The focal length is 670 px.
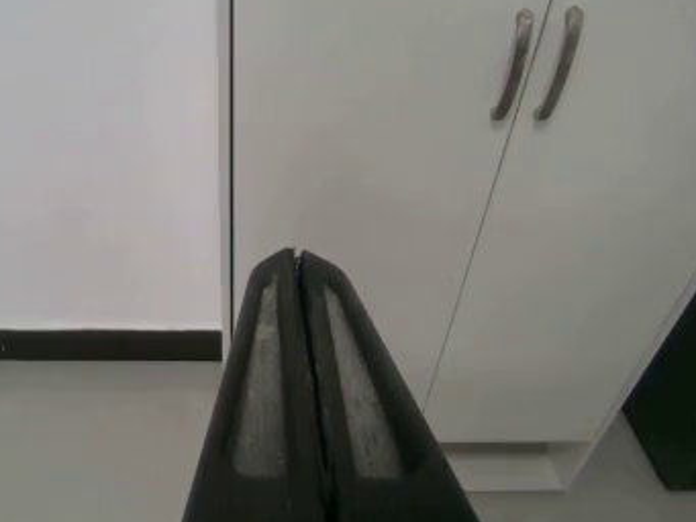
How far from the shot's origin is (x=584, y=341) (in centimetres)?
79.2

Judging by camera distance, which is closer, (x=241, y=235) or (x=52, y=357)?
(x=241, y=235)

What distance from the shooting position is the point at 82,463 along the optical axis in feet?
3.070

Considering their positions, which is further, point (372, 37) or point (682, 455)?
point (682, 455)

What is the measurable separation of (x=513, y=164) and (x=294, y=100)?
0.679 feet

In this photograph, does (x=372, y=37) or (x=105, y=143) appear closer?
(x=372, y=37)

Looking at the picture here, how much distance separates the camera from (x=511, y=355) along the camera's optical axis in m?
0.796

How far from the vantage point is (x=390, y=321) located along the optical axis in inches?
28.64

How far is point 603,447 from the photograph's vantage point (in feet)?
3.596

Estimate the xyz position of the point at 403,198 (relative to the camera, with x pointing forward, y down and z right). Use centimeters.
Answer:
(62.2, -5.5, 4.6)

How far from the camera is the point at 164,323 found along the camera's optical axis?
3.465ft

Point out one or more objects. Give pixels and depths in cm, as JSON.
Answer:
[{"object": "cabinet", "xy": [488, 170], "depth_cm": 62.0}]

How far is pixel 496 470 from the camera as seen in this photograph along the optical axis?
3.322 ft

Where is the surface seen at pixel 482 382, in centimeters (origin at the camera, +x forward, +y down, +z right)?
(82.4, 14.5, 15.6)

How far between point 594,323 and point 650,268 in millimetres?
83

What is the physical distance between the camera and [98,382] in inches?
41.07

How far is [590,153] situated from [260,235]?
296 millimetres

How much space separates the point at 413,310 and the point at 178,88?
1.271 feet
